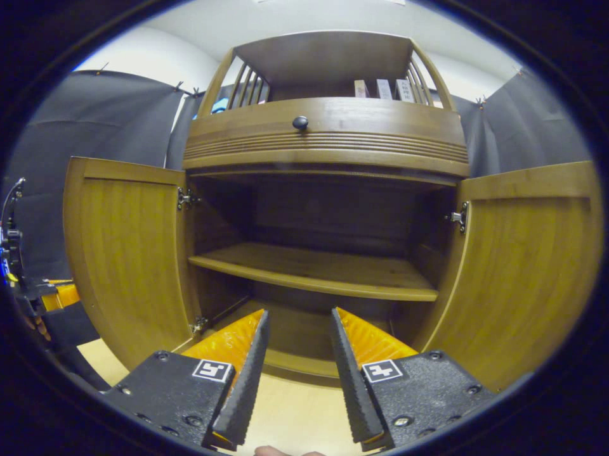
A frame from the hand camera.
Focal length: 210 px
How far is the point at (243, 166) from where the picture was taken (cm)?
About 6.2 centimeters from the camera.
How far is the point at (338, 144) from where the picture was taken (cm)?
About 5.0 centimeters from the camera.
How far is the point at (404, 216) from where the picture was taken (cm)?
About 11.8 centimeters from the camera.
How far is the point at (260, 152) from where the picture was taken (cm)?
About 5.7 centimeters from the camera.
